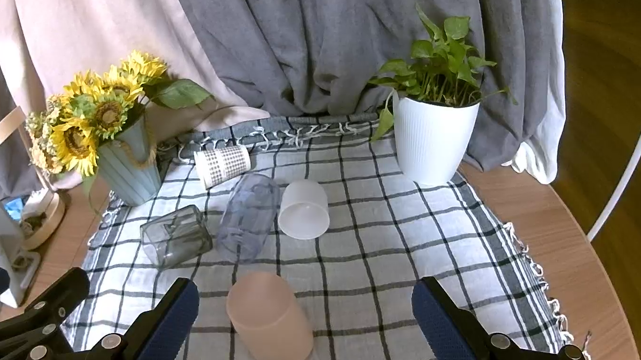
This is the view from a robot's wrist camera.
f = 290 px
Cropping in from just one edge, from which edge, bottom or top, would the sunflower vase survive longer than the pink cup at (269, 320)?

Bottom.

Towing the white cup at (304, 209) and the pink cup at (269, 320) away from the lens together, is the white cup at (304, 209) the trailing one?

No.

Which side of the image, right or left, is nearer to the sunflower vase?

Left.

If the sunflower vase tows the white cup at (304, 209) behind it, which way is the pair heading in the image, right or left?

Left.

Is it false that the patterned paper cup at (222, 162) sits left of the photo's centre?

No.

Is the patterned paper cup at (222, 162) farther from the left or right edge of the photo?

Right.

